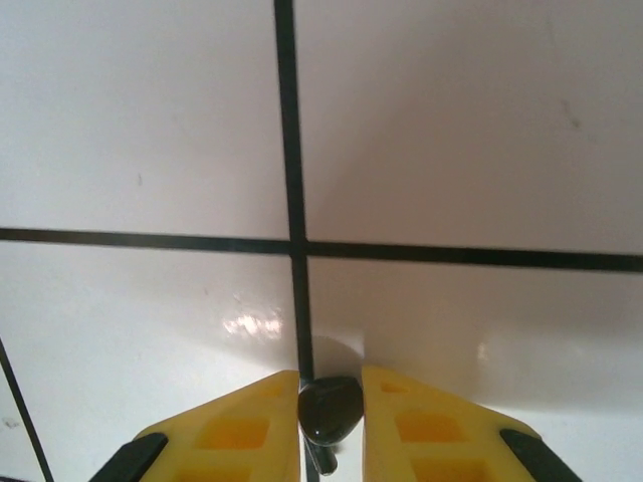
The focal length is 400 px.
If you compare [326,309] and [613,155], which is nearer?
[613,155]

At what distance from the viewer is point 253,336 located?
0.099 metres

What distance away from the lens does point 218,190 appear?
0.286ft

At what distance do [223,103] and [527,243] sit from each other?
0.066 metres

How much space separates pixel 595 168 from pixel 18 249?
0.136 m

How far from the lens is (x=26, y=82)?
0.289 feet

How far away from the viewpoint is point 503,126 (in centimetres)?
7.0

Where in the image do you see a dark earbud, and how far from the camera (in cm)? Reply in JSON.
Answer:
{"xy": [332, 410], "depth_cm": 9.0}

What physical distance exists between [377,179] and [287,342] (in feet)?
0.151

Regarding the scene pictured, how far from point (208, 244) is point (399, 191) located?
0.149 ft

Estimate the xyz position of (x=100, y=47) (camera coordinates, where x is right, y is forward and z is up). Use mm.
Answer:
(-46, 81, 41)

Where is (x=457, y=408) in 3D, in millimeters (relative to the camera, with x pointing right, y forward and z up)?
(24, 70, -29)

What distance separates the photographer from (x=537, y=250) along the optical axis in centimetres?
7.7

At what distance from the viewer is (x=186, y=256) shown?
0.095 meters

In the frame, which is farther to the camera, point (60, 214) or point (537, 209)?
point (60, 214)

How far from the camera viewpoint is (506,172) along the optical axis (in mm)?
73

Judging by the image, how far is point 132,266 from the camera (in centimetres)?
10.0

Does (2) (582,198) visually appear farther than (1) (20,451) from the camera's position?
No
